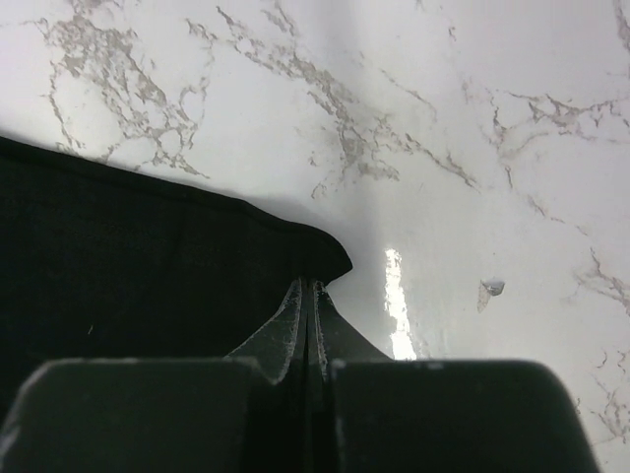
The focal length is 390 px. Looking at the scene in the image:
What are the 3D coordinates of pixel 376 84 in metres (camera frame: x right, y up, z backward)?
(0.023, 0.055, -0.137)

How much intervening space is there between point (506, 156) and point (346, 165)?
59 millimetres

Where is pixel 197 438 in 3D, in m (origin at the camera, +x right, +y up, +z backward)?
(-0.009, -0.016, -0.030)

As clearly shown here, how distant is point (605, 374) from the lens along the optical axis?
0.506ft

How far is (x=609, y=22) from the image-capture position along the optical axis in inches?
5.09

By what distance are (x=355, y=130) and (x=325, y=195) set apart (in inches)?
1.04

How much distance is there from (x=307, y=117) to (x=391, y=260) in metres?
0.063

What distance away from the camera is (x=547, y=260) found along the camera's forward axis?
0.146 metres

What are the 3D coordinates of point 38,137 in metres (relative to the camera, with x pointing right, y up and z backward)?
(-0.107, 0.039, -0.148)

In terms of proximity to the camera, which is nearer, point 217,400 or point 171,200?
point 217,400

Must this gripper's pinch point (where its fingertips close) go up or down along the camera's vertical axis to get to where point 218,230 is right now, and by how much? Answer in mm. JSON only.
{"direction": "up", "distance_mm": 24}

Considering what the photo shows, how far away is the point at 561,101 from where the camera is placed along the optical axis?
0.443ft

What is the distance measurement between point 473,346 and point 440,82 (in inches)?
4.05

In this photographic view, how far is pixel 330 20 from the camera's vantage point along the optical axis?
134 mm

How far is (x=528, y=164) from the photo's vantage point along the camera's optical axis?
0.140 meters

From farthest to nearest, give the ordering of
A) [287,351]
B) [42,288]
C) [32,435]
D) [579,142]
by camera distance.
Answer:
[42,288] → [579,142] → [287,351] → [32,435]

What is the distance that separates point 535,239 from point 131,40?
0.168m

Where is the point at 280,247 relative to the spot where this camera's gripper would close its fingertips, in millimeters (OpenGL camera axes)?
(-11, 17, 0)

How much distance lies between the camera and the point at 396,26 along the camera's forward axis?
133 mm

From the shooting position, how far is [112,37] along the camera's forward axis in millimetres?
139

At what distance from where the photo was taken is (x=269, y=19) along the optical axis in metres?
0.135

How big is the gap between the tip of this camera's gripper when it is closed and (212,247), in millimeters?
42

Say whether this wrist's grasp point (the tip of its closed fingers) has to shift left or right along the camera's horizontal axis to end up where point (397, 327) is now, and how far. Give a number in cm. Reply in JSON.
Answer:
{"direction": "right", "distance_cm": 3.6}

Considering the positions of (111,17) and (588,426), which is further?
(588,426)

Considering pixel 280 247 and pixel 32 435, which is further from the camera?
pixel 280 247

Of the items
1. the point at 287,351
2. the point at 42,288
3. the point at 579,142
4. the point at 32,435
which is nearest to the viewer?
the point at 32,435

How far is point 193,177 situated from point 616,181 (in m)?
0.157
